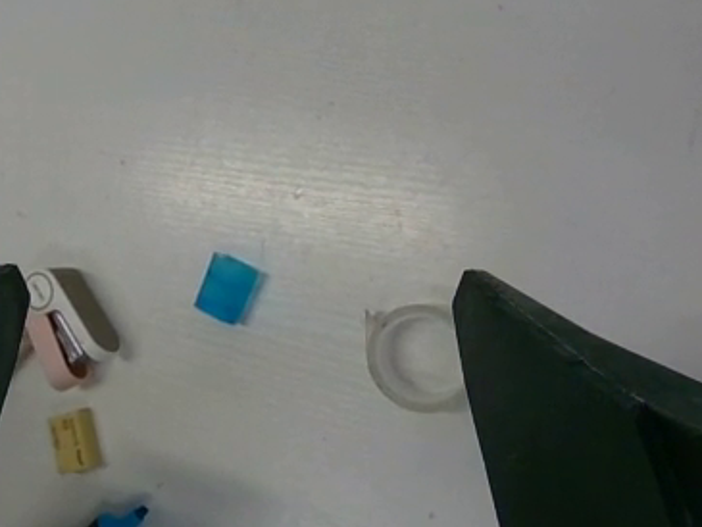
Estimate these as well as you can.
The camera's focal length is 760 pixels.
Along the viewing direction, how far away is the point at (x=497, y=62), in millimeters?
Roughly 360 mm.
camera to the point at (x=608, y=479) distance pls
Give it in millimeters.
Roughly 90 mm.
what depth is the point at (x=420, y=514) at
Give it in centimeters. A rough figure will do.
Roughly 37 cm.
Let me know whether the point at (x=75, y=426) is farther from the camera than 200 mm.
Yes.
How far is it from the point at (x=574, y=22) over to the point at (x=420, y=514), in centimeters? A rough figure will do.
Roughly 24 cm.
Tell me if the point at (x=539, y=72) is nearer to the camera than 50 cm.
Yes.
